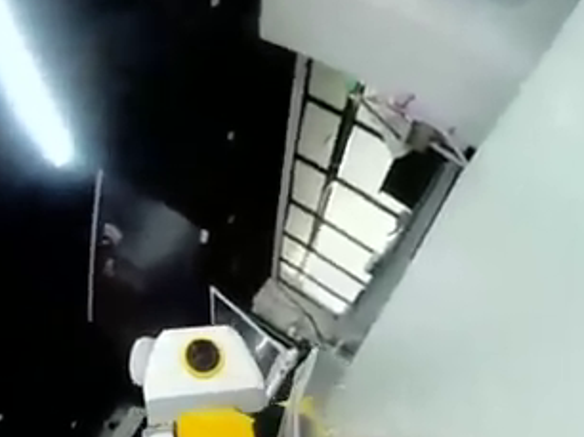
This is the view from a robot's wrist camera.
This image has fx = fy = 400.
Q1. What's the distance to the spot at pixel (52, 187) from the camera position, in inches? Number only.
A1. 93.7

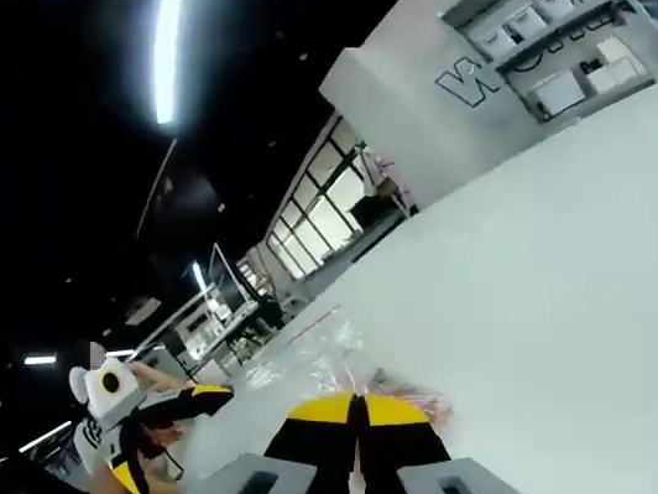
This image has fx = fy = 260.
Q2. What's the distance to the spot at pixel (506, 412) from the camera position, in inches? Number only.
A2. 3.4

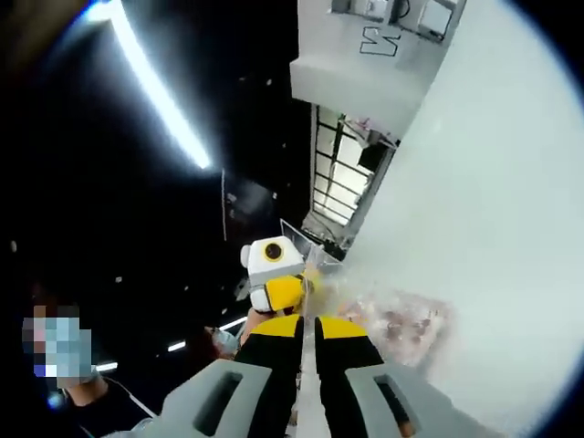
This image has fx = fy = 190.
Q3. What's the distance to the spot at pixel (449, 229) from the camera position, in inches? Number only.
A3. 5.6

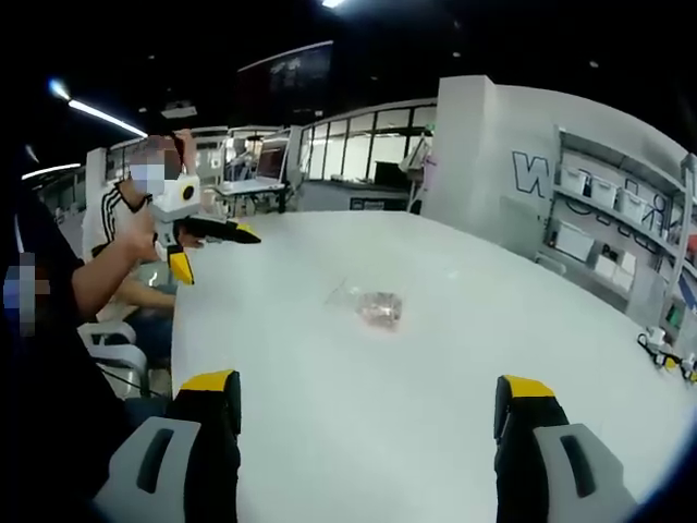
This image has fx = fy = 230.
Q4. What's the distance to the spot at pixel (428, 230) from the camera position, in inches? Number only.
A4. 40.2

